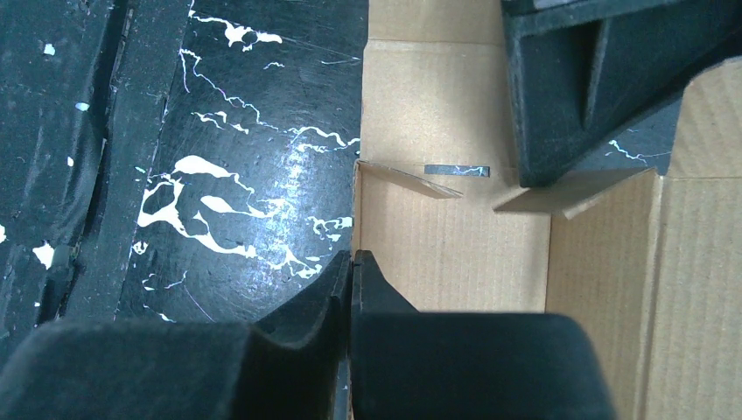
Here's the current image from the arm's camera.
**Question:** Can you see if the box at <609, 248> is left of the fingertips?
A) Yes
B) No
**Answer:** B)

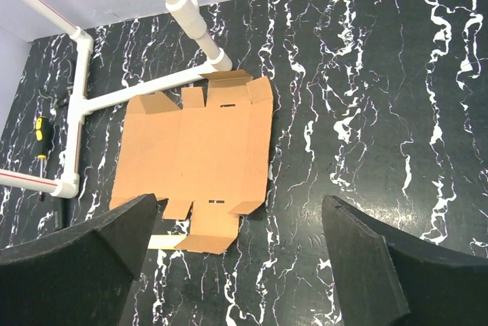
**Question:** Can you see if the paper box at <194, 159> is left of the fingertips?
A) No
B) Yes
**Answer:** B)

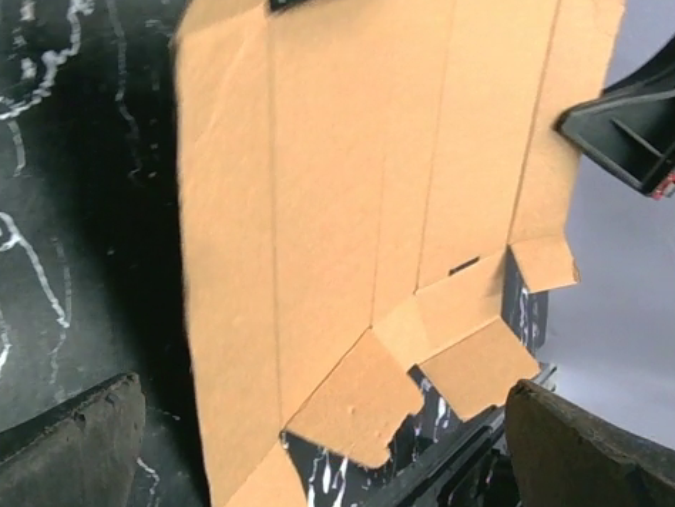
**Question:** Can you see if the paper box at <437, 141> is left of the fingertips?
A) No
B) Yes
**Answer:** A)

